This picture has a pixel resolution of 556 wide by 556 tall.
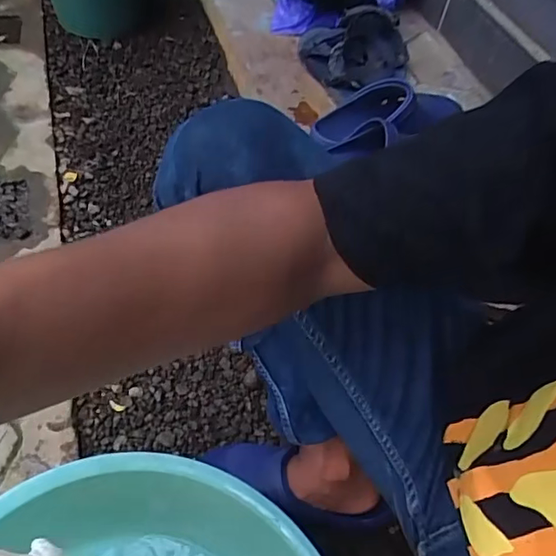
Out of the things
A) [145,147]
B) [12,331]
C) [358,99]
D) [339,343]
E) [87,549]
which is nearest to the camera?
[12,331]

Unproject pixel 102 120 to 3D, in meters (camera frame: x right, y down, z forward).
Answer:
(-0.352, -0.315, 1.014)

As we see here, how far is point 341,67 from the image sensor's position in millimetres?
924

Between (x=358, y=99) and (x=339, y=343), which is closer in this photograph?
(x=339, y=343)

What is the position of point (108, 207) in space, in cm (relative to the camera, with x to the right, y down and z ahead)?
(-29.5, -12.3, 88.5)

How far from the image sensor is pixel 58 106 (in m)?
1.010

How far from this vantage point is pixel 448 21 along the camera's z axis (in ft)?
3.321

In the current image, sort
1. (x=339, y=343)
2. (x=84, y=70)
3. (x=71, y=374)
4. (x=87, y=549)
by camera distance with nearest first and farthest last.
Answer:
1. (x=71, y=374)
2. (x=339, y=343)
3. (x=87, y=549)
4. (x=84, y=70)

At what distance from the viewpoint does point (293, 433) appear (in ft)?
1.637

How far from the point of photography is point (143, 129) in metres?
1.011

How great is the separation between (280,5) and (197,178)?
88.5 cm

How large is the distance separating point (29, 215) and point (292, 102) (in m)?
0.507

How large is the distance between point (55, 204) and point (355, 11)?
696 millimetres

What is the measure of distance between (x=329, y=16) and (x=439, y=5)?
21.8 centimetres

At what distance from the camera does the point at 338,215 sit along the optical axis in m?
0.268

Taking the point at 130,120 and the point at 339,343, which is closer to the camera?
the point at 339,343

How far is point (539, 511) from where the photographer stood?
304mm

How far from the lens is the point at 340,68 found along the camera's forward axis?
3.039 feet

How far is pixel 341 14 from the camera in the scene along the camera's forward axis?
108.1 centimetres

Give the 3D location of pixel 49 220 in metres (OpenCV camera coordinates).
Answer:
(-0.379, -0.095, 0.835)

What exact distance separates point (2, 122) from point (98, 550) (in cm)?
79.4

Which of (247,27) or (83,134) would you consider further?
(247,27)

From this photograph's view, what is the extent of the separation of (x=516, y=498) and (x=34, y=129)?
968 mm
